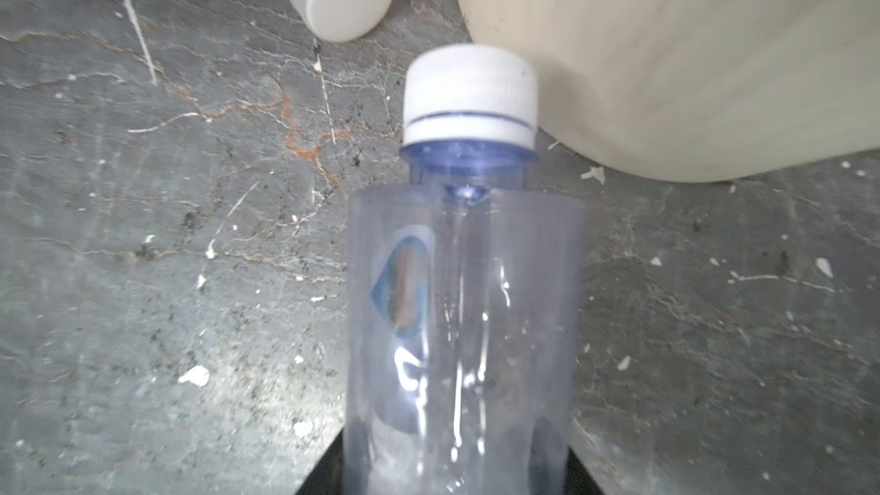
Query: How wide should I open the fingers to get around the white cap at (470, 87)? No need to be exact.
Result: 2 centimeters
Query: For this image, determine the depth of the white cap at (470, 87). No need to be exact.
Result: 7 centimeters
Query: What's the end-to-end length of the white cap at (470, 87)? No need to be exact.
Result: 3 centimeters
